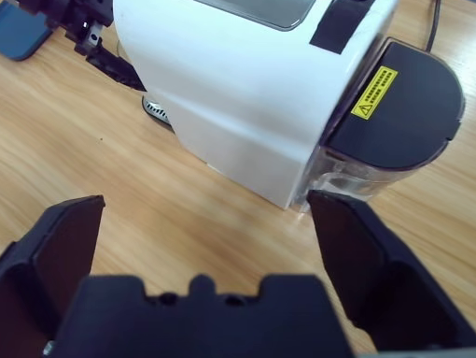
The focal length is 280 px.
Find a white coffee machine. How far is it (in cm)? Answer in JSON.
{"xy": [241, 75], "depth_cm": 19.2}
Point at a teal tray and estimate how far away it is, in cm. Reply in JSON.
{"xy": [11, 20], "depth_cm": 54.9}
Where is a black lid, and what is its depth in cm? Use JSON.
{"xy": [404, 103], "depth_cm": 19.3}
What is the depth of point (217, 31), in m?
0.184
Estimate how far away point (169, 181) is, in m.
0.396
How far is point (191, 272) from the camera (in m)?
0.357
